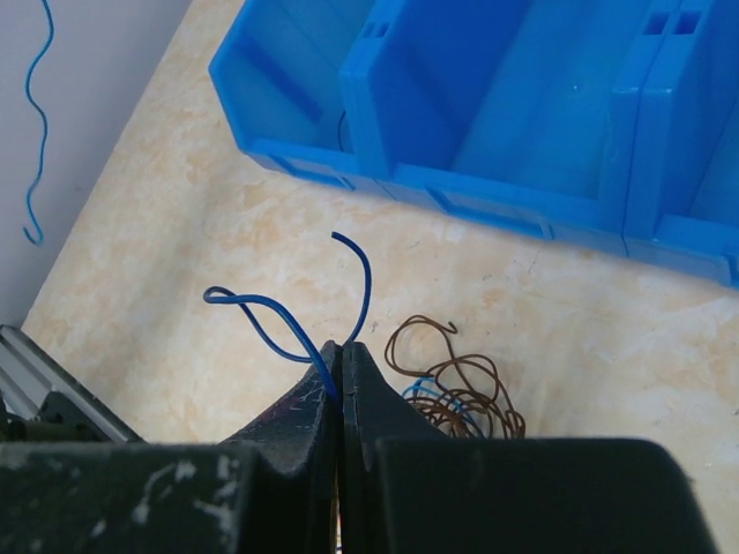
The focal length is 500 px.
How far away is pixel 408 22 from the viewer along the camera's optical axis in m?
0.287

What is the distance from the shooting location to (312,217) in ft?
1.381

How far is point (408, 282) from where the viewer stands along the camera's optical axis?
1.144 feet

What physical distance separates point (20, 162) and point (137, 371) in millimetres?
370

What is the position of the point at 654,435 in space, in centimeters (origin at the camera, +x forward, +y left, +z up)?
(24.3, -13.8, -7.7)

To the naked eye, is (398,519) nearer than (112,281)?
Yes

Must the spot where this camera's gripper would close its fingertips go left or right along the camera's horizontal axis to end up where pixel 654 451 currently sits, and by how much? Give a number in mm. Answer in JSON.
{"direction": "right", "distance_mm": 27}

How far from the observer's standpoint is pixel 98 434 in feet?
1.500

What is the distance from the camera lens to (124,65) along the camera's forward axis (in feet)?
2.302

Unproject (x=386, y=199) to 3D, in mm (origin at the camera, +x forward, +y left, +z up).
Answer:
(385, -13, 60)

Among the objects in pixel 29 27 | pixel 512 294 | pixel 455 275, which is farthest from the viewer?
pixel 29 27

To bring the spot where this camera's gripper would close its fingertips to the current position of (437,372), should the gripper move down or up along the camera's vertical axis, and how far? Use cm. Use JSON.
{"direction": "down", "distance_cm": 3.8}

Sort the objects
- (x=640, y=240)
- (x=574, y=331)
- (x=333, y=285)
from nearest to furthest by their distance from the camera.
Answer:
(x=640, y=240)
(x=574, y=331)
(x=333, y=285)

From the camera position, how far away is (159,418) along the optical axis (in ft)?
1.422

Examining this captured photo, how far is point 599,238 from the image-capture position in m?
0.247

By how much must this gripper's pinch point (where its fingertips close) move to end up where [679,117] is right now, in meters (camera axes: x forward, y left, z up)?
(0.047, -0.128, 0.084)

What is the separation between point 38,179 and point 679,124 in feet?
2.389

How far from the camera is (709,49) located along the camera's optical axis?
0.202 m

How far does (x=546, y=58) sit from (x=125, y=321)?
457 millimetres

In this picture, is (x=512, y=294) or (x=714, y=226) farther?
(x=512, y=294)

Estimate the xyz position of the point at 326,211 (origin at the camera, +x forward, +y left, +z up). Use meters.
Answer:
(0.414, 0.036, 0.054)

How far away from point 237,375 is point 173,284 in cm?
14.4

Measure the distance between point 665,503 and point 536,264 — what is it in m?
0.286

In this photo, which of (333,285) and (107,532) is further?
(333,285)

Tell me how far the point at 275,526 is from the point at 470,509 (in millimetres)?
21

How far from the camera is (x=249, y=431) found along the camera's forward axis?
81 millimetres

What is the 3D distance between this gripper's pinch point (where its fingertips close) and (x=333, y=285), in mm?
236
